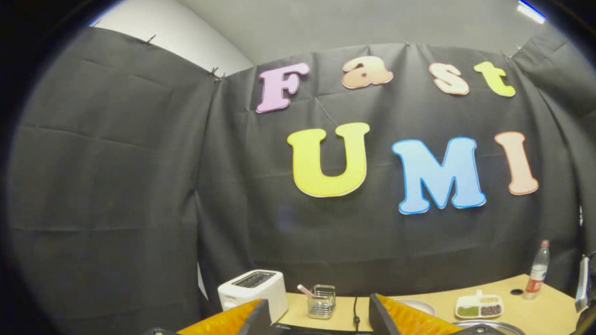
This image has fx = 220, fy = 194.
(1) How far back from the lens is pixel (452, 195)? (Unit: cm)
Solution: The camera is 65.9 cm from pixel (452, 195).
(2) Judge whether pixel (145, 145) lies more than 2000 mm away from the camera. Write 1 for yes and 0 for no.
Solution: 0
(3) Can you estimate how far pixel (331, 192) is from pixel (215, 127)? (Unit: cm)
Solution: It's about 77.4 cm.
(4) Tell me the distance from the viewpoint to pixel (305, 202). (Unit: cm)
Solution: Close to 84.7 cm.
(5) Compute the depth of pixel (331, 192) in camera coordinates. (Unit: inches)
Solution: Close to 32.3 in.
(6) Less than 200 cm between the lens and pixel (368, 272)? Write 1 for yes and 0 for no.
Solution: 1
